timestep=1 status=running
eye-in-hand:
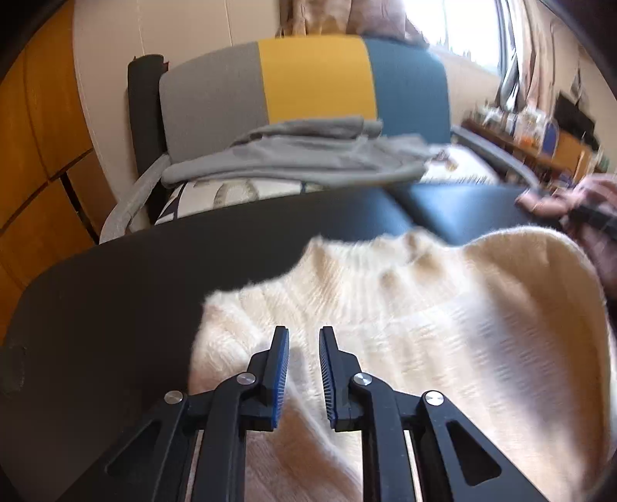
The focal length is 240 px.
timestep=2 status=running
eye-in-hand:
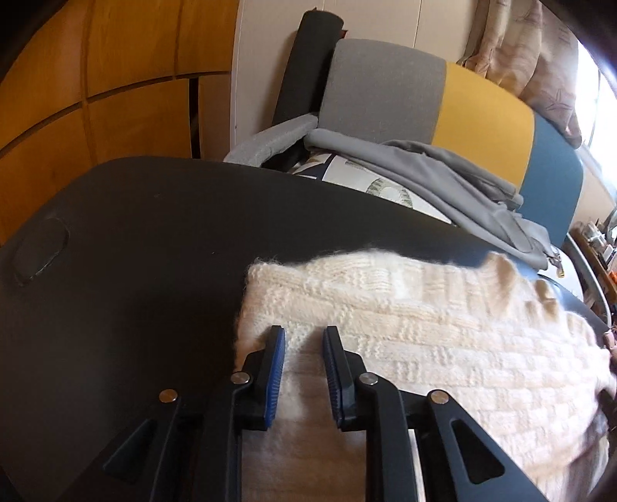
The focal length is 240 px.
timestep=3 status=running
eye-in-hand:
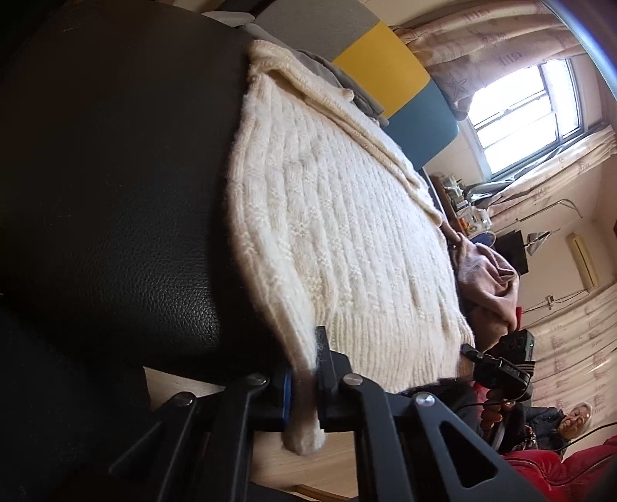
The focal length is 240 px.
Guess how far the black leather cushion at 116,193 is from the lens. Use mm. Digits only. 92
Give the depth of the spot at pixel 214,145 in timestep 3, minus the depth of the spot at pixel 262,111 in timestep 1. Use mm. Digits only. -518
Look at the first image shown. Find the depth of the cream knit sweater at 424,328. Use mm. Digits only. 163
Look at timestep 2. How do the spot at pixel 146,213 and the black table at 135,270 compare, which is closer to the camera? black table at 135,270
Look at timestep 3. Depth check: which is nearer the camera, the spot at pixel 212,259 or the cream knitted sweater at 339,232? spot at pixel 212,259
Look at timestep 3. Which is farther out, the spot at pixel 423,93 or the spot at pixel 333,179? spot at pixel 423,93
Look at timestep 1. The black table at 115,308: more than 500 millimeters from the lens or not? no
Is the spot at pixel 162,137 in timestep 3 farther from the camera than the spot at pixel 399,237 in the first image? no
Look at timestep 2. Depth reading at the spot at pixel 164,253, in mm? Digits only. 181
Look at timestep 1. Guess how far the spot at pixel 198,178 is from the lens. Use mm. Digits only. 614
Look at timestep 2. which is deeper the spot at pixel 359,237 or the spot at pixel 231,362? spot at pixel 359,237
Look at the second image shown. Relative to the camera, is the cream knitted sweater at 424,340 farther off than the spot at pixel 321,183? no
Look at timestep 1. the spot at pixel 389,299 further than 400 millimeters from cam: no
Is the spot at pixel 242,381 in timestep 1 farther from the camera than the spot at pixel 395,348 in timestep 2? no
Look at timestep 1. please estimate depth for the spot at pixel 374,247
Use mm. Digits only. 239
